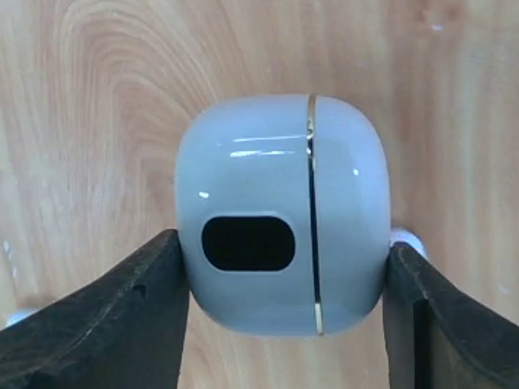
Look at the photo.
I'm about to grab the charging case. How wide is it? Answer: 4.3cm
how far away is the charging case from the camera in this shot Answer: 12.1cm
